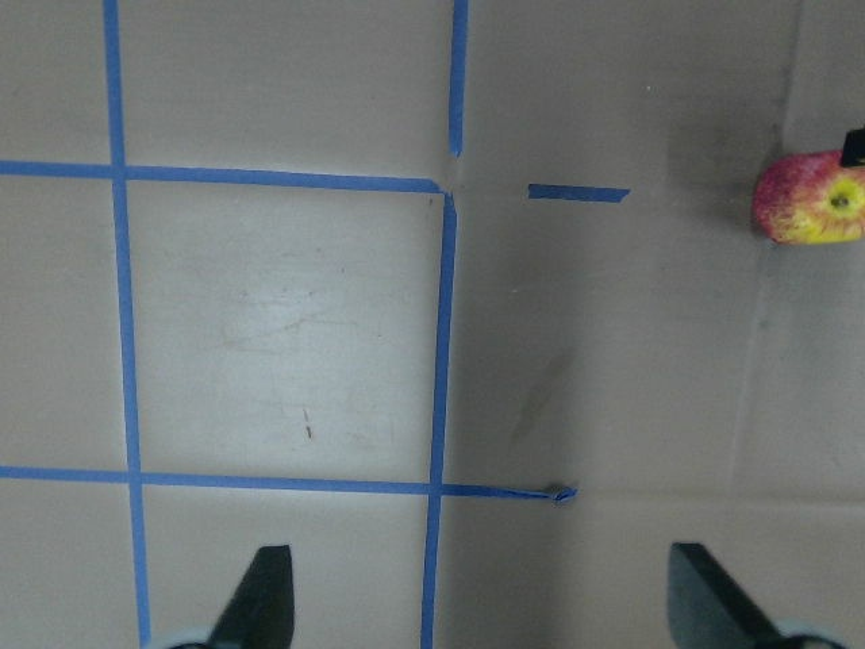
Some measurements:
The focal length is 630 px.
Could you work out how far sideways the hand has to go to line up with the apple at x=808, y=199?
228 mm to the right
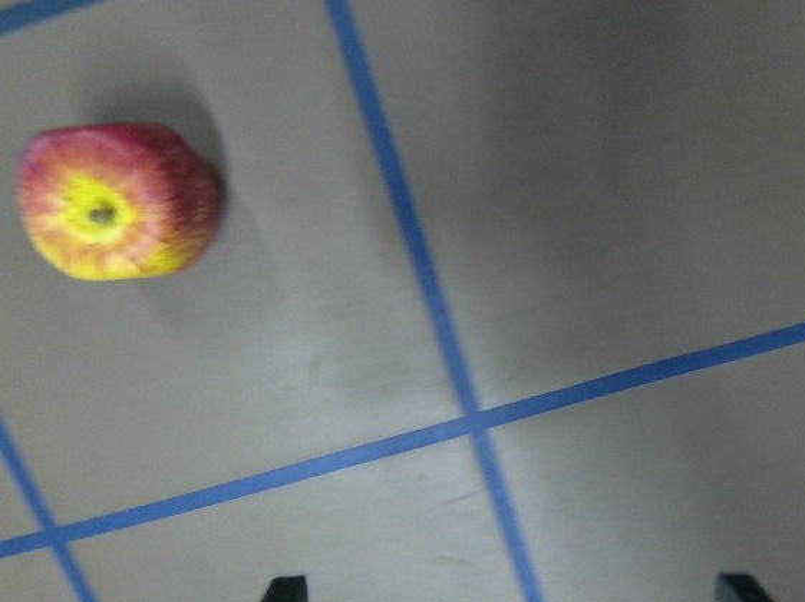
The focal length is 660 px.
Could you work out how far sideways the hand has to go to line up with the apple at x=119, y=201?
143 mm to the left
